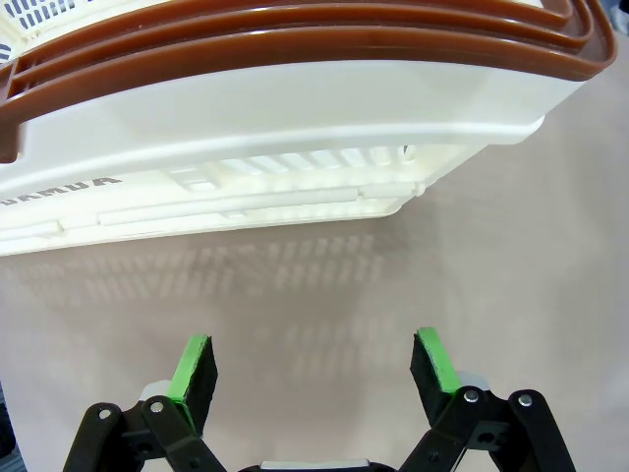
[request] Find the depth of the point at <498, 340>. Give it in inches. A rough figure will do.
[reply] 10in
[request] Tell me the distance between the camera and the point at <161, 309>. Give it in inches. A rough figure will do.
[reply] 10in
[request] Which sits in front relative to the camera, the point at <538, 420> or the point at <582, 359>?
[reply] The point at <538, 420>
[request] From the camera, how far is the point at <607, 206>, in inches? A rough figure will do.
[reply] 10in
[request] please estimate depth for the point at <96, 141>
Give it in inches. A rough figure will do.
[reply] 3in
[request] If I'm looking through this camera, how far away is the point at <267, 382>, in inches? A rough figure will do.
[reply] 10in
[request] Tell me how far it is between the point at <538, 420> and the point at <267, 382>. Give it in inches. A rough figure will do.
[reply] 8in
